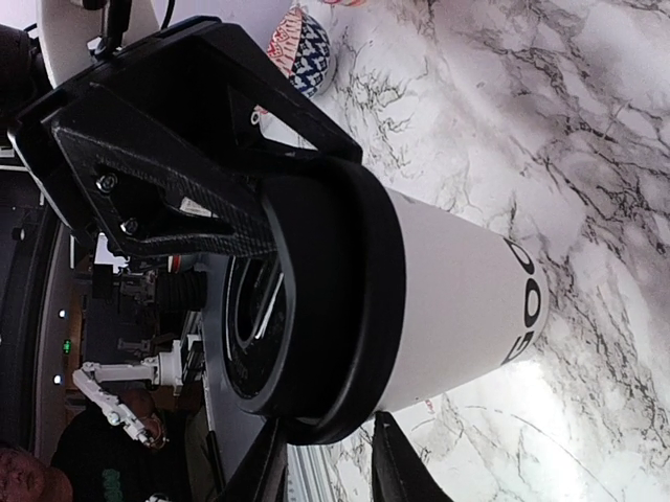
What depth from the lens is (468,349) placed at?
3.95 inches

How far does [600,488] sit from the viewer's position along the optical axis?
3.87 inches

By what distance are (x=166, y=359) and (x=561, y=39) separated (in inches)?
45.38

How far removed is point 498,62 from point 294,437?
205mm

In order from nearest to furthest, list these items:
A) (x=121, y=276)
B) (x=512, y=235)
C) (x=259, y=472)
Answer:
(x=259, y=472) → (x=512, y=235) → (x=121, y=276)

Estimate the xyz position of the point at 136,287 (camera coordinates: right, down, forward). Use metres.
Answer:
(-1.740, 0.357, 2.991)

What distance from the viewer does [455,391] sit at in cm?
18.1

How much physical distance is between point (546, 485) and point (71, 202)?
24.2 centimetres

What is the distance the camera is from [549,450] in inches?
4.96

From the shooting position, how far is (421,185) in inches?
8.78

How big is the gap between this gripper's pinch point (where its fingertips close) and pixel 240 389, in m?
0.031

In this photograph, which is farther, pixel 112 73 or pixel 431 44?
pixel 431 44

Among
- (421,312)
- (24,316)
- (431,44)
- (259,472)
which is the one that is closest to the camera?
(259,472)

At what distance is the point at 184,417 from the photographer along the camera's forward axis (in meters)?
1.042

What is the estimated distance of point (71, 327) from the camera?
3.822 m

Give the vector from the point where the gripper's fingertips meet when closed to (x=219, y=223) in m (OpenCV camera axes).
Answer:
(-0.034, -0.059, 0.013)

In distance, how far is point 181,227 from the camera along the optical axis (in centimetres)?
11.4

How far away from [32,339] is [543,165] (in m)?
5.046

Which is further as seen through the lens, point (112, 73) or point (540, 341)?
point (540, 341)

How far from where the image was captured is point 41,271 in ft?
13.113

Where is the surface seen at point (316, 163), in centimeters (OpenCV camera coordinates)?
(-0.3, -2.6, 10.8)

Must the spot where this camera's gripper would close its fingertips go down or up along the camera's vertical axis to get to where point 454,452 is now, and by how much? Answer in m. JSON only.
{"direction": "down", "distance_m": 0.064}

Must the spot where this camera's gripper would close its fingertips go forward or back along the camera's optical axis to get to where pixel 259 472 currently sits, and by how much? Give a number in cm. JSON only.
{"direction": "back", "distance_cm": 2.9}

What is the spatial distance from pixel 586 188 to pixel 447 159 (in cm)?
9.1

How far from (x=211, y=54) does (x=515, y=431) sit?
210mm

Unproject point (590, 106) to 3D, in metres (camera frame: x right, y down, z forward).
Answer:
(0.119, -0.064, 0.124)

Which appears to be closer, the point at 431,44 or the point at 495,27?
the point at 495,27
